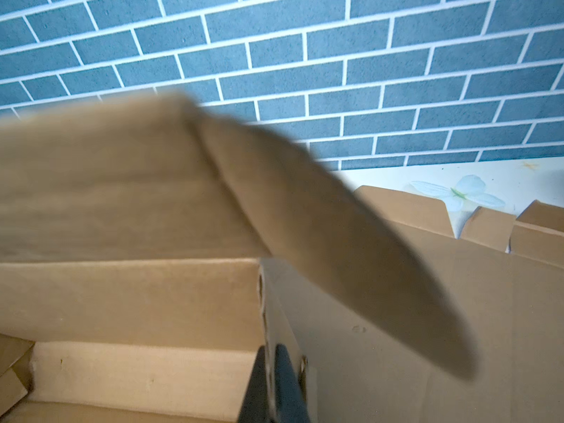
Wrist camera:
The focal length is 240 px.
point column 408, row 89 z-depth (centimetres): 41.5
point column 31, row 379 z-depth (centimetres): 21.5
point column 510, row 404 z-depth (centimetres): 18.5
point column 53, row 63 z-depth (centimetres): 43.5
point column 247, row 51 z-depth (centimetres): 40.1
point column 515, row 366 z-depth (centimetres): 20.4
